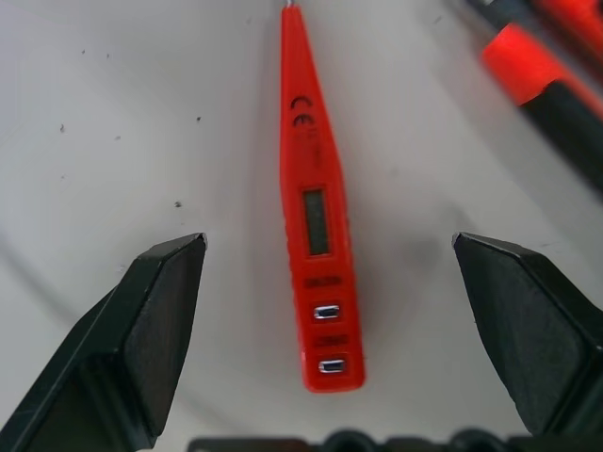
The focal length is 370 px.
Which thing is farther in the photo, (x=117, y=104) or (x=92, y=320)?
(x=117, y=104)

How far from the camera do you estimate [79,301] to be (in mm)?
109

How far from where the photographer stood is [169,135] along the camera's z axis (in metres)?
0.10

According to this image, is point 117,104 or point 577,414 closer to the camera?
point 577,414

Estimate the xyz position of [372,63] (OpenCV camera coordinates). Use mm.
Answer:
(19, -44, 100)

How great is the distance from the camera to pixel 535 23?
9.4 cm

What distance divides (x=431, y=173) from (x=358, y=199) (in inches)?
0.83

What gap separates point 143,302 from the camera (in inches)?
2.59

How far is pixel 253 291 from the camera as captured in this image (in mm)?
103

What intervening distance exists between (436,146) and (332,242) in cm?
4.0

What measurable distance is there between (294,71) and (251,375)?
0.08m

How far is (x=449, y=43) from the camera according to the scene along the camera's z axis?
0.10 m

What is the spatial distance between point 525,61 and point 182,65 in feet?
0.30

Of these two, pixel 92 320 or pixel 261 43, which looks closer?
pixel 92 320

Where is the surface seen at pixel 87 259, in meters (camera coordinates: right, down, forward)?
(-0.062, 0.010, 0.109)

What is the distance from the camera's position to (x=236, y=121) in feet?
0.34

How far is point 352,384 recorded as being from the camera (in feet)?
0.31

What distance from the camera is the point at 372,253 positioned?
0.333 ft

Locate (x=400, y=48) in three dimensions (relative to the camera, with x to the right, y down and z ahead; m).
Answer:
(0.027, -0.048, 0.100)

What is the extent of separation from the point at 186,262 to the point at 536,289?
73mm

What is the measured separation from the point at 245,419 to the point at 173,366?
36mm
